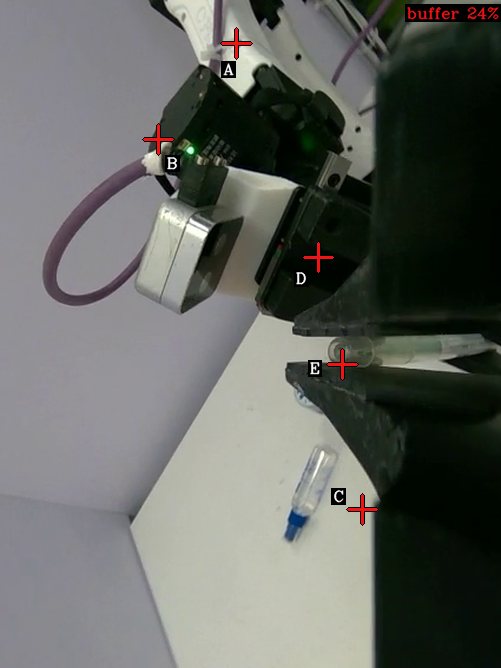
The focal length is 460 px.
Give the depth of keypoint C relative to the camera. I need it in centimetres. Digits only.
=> 56.2
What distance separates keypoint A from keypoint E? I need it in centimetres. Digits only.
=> 33.5
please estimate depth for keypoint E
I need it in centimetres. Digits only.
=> 12.9
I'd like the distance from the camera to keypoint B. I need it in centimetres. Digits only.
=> 25.5
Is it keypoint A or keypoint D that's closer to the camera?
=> keypoint D
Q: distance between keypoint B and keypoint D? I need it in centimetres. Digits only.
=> 11.8
